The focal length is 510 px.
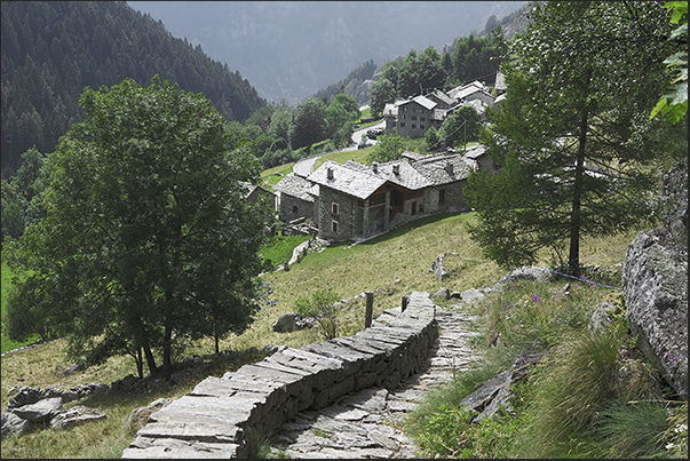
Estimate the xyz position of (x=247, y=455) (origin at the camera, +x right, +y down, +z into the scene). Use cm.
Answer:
(-91, 212, 481)

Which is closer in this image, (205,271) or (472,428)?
(472,428)

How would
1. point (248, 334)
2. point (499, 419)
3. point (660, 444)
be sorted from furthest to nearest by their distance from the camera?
point (248, 334)
point (499, 419)
point (660, 444)

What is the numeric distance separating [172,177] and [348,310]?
36.4 feet

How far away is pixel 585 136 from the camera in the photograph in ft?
54.3

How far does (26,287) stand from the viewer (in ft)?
50.9

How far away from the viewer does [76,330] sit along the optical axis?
1574 cm

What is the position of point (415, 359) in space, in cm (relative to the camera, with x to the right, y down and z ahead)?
(139, 253, 1002)

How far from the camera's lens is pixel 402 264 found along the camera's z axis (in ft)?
116

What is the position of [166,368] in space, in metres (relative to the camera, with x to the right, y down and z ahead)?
(-5.89, 4.57, 16.89)

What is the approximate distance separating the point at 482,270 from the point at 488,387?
18116mm

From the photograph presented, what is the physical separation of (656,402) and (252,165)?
45.8 ft

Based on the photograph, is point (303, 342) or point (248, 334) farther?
point (248, 334)

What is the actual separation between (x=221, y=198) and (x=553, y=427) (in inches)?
502

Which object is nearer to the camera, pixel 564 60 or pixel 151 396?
pixel 564 60

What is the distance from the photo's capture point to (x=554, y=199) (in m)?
17.0

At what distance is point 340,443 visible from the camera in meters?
5.74

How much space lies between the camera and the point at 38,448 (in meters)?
9.13

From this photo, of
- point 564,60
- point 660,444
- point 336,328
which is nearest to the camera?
point 660,444

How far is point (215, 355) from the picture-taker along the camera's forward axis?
1848 centimetres

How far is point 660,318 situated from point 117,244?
1419 centimetres

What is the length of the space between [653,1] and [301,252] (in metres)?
43.9

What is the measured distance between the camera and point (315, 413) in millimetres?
6680
